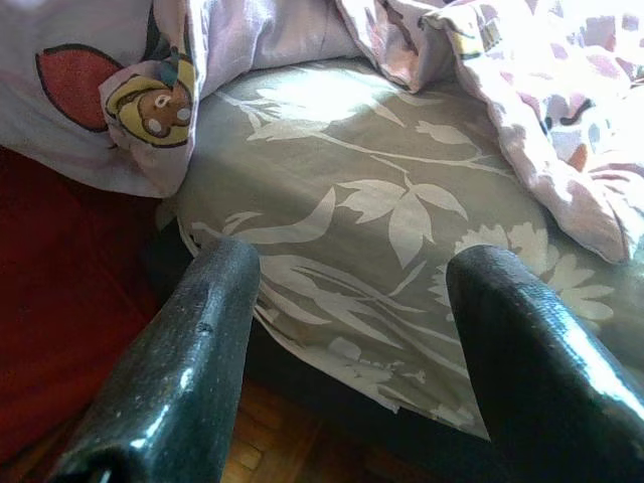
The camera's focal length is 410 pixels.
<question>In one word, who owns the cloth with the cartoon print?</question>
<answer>Unknown</answer>
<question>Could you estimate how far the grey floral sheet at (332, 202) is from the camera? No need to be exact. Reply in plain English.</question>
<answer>The distance between the camera and the grey floral sheet at (332, 202) comes out to 30 centimeters.</answer>
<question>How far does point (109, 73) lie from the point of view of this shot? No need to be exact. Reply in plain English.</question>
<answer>The z-distance from the camera to point (109, 73) is 30 centimeters.</answer>
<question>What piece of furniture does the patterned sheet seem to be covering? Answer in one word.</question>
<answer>Bed</answer>
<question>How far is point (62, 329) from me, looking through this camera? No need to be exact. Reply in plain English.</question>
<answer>Point (62, 329) has a depth from the camera of 44 centimeters.</answer>
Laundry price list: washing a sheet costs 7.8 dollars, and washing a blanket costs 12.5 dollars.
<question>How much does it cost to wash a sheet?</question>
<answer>7.8 dollars</answer>
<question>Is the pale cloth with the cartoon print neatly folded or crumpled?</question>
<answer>Crumpled</answer>
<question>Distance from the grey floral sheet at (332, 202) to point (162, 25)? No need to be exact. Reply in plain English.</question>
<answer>From point (162, 25) to the grey floral sheet at (332, 202) it is 18 centimeters.</answer>
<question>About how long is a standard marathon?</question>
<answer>A standard marathon is about 42.2 kilometres long.</answer>
